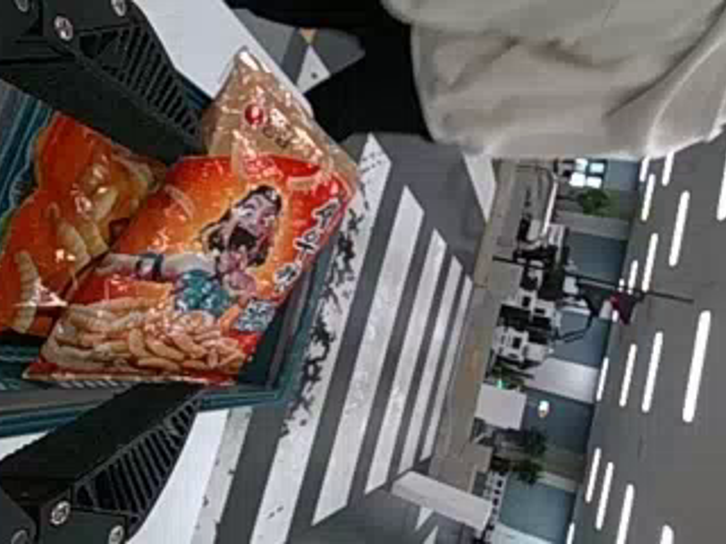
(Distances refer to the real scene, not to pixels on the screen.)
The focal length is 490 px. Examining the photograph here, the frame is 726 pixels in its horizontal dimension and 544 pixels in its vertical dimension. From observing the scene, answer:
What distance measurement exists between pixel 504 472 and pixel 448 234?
10.163m

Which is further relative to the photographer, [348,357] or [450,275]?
[450,275]

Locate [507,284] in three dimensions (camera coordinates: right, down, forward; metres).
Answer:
(1.963, 0.170, 6.655)

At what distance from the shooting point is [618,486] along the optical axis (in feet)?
26.538

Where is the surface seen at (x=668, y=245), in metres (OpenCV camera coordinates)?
(5.253, -0.449, 8.288)

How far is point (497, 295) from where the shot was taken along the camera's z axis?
7.638 meters

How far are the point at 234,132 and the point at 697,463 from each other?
5.957 metres

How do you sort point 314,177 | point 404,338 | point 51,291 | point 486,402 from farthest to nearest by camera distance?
point 486,402 → point 404,338 → point 314,177 → point 51,291

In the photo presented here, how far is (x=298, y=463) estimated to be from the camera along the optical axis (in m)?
2.658

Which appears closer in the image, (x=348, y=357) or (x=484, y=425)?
(x=348, y=357)

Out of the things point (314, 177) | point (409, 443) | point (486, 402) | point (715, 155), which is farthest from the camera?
point (486, 402)

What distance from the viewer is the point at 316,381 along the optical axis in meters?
2.673

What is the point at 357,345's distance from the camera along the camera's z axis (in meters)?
3.116

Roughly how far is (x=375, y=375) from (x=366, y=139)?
5.636ft

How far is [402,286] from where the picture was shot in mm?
3718

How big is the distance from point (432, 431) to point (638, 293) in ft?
9.735

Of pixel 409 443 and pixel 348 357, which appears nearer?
pixel 348 357

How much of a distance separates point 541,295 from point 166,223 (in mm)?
9732

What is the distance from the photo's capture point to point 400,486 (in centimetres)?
472.1

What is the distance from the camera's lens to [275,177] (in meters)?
0.335

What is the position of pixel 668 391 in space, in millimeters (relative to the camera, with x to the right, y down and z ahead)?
(4061, 1589, 6409)

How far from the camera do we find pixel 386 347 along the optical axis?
3672 mm

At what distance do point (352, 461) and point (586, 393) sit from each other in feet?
35.281
